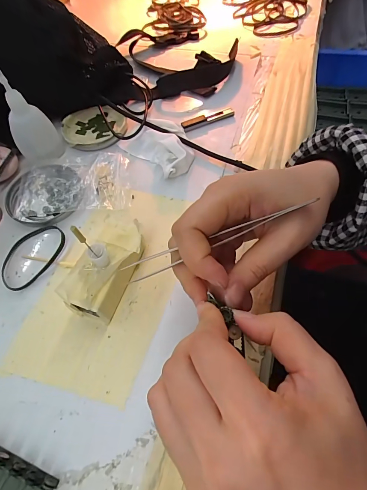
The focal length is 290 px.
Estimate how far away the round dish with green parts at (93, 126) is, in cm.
36.5
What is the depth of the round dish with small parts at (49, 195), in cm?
30.8
